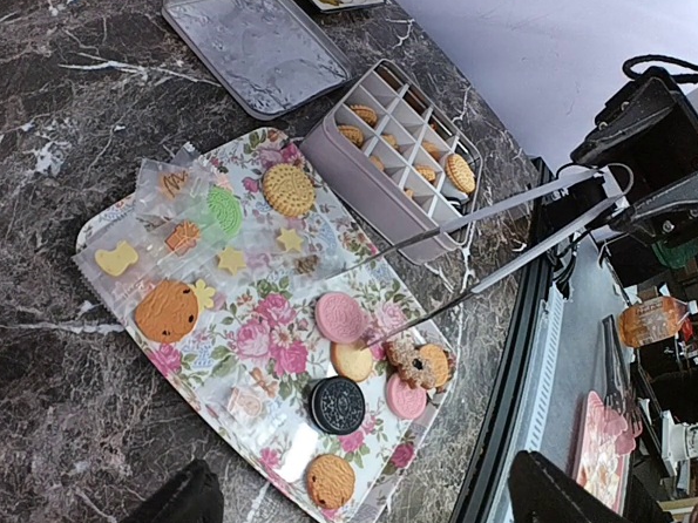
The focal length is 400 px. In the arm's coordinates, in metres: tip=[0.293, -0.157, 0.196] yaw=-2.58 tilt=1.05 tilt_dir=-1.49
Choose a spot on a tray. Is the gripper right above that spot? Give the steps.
Tray: at (278, 441)
Going straight down, the gripper lands at: (188, 456)
Error right in the picture ≈ 0.064 m
Error up in the picture ≈ 0.015 m
Picture right, in the arm's axes = (cos(yaw), sin(yaw)) = (cos(-2.58), sin(-2.58)) = (-0.846, -0.533)
Picture up, in the arm's axes = (-sin(yaw), cos(yaw)) = (0.533, -0.846)
Move = error right × picture right + error up × picture up = 0.064 × (-0.846, -0.533) + 0.015 × (0.533, -0.846) = (-0.046, -0.047) m
New position = tip + move = (0.293, -0.157) + (-0.046, -0.047) = (0.247, -0.204) m
Length of the move = √((-0.046)² + (-0.047)²) = 0.066 m
Lined up (within 0.02 m)? 0.066 ≥ 0.02, so no
